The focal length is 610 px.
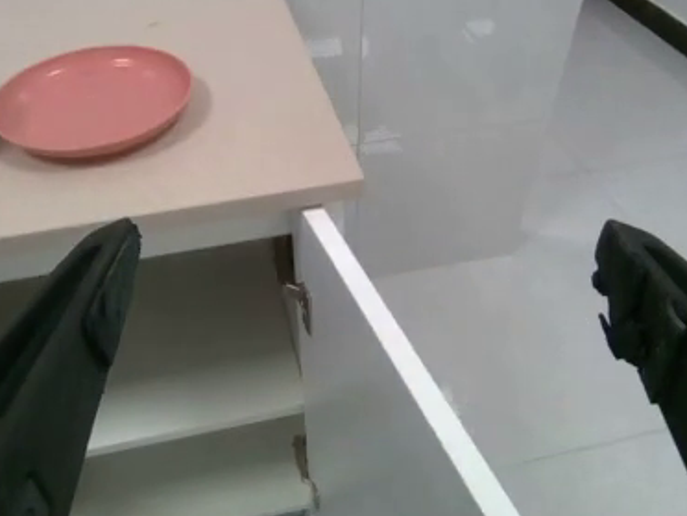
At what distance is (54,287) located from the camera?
0.094m

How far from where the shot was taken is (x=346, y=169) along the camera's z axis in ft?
1.453

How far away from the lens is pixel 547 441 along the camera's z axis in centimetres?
108.3

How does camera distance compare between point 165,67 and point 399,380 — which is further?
point 165,67

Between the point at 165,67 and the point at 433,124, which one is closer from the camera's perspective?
the point at 165,67

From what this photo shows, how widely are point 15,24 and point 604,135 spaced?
56.42 inches

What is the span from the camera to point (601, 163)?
5.009 feet

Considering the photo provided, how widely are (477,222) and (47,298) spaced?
139.1 centimetres

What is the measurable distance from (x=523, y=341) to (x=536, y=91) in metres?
0.496

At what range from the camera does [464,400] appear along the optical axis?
1.132 m

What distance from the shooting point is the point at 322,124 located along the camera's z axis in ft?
1.546

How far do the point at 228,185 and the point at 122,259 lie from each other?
32.8 centimetres

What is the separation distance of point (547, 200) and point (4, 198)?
4.158 feet

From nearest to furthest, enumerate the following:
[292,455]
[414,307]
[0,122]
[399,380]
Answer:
[399,380] < [0,122] < [292,455] < [414,307]

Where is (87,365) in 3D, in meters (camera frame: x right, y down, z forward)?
(-0.041, 0.017, 0.093)

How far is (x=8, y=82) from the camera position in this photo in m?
0.499

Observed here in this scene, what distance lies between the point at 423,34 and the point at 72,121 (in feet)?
2.349

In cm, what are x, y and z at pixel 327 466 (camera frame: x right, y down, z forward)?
(-1.9, 23.6, 67.5)

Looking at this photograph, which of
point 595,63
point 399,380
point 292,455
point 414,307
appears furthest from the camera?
point 595,63

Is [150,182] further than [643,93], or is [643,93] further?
[643,93]

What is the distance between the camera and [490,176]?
4.359 feet

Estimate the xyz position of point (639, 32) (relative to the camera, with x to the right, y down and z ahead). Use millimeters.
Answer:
(927, -708, 1874)

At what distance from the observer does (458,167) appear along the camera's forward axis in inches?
50.40
